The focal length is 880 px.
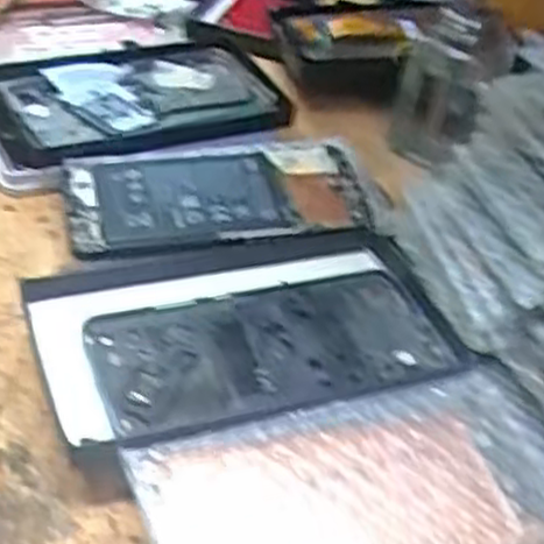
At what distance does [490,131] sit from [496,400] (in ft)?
0.413

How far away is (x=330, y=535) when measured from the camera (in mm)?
330

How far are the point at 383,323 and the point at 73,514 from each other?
0.566ft

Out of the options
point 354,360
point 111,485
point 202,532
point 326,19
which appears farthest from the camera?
point 326,19

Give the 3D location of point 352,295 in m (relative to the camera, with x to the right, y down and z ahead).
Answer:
(0.040, 0.012, 0.444)

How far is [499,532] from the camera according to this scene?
1.128ft

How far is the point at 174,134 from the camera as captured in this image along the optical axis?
53.2 cm

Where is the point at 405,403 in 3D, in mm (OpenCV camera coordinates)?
(59, 58, 388)

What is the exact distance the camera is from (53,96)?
539 millimetres

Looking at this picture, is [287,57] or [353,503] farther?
[287,57]

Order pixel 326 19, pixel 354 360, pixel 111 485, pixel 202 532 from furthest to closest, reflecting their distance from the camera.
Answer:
pixel 326 19 → pixel 354 360 → pixel 111 485 → pixel 202 532

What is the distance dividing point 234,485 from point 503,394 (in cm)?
13.6

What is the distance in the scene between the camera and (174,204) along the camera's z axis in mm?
464

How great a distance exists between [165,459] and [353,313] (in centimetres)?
13.3

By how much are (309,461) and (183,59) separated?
32.9 centimetres

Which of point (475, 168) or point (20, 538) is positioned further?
point (475, 168)

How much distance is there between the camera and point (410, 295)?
448mm

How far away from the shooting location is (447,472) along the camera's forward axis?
0.362 m

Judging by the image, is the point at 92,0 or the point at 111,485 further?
the point at 92,0

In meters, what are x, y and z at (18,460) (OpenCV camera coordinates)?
(-0.108, 0.080, 0.365)

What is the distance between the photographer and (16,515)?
0.347 m

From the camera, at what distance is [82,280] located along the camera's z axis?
0.425 m

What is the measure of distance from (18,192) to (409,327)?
23.7 cm
